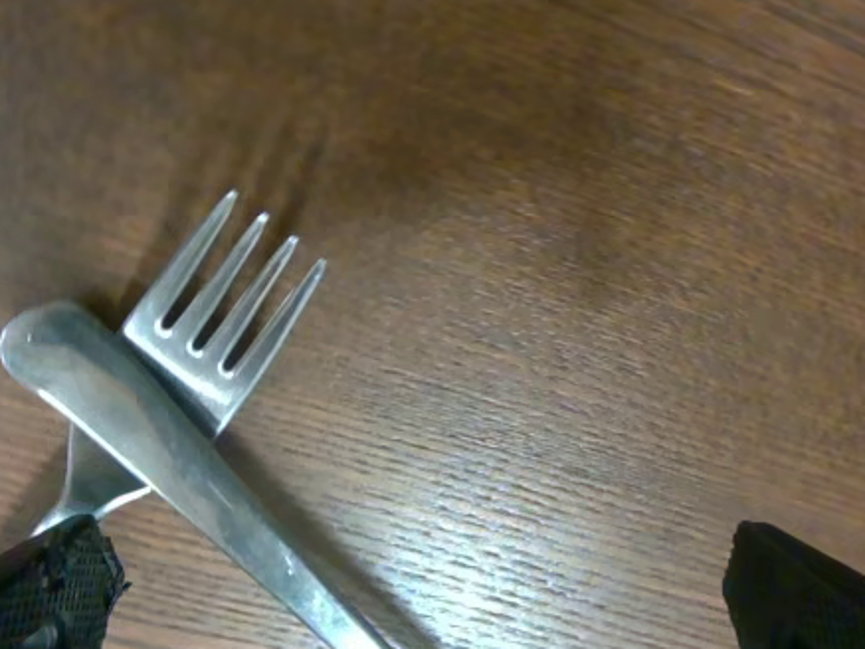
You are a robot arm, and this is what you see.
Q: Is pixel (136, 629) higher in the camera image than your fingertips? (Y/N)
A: N
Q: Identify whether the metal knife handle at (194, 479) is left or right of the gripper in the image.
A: left
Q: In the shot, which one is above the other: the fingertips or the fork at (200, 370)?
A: the fork at (200, 370)
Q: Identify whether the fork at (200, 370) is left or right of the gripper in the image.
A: left
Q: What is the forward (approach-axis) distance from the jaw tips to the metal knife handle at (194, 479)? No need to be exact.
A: 1 in
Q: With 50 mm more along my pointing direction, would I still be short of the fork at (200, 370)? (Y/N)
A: N
